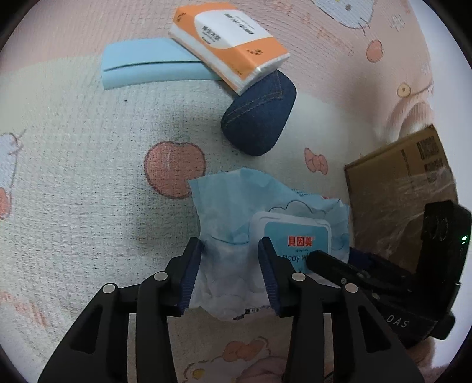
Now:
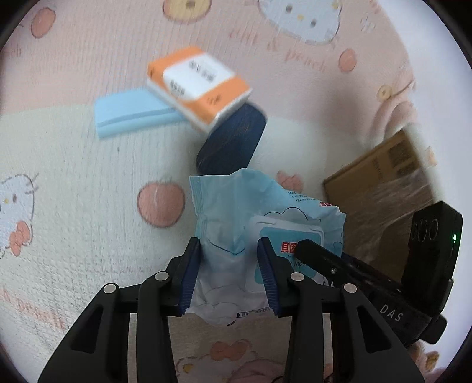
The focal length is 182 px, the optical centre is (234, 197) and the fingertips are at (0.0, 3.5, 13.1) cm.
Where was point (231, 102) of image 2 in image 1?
[271, 60]
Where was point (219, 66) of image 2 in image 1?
[256, 24]
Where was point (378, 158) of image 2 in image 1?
[405, 149]
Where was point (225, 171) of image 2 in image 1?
[257, 136]
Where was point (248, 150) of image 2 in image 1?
[280, 118]
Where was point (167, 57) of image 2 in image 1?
[197, 6]
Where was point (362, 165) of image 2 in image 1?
[388, 154]
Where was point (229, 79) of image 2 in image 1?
[268, 38]
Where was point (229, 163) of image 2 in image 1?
[262, 129]
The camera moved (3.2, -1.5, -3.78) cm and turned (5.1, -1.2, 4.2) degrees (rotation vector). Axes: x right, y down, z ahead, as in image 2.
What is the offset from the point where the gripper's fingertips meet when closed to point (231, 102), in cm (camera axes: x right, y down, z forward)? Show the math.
In image 1: (271, 60)
Lens distortion: too large to triangulate
Estimated depth ≈ 18.5 cm
Right of the camera ≈ -0.3 cm
Down from the camera ≈ -10.8 cm
From the fingertips = (right, down, depth) - fingertips = (-0.3, -10.8, 18.5) - (0.0, 3.5, 13.1) = (-0.3, -14.3, 5.4) cm
Between the fingers? no
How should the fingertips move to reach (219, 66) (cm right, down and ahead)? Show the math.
In image 1: (256, 24)
Lens distortion: too large to triangulate
Estimated depth ≈ 18.8 cm
Right of the camera ≈ -1.8 cm
Down from the camera ≈ -16.9 cm
From the fingertips = (right, down, depth) - fingertips = (-1.8, -16.9, 18.8) - (0.0, 3.5, 13.1) = (-1.8, -20.4, 5.7) cm
Between the fingers? no
